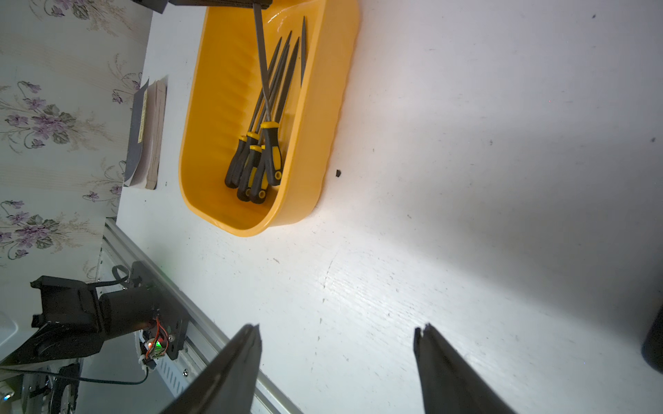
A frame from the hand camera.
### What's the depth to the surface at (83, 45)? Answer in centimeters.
~45cm.

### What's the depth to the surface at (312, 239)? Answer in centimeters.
~23cm.

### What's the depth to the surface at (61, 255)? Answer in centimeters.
~50cm.

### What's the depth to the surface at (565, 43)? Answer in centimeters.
~14cm.

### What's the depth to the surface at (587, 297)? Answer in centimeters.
~13cm.

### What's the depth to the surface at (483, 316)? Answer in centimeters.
~15cm.

